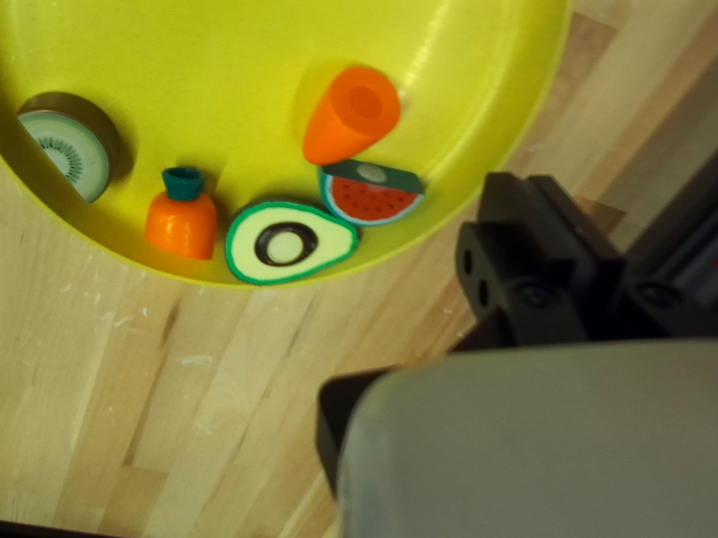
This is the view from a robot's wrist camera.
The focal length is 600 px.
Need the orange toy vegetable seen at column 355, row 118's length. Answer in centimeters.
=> 4.8 centimeters
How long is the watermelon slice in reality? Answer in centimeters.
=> 4.8 centimeters
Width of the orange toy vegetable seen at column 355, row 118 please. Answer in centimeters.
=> 3.0 centimeters
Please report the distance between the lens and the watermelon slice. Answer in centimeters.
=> 28.6 centimeters
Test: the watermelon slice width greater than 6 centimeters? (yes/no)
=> No
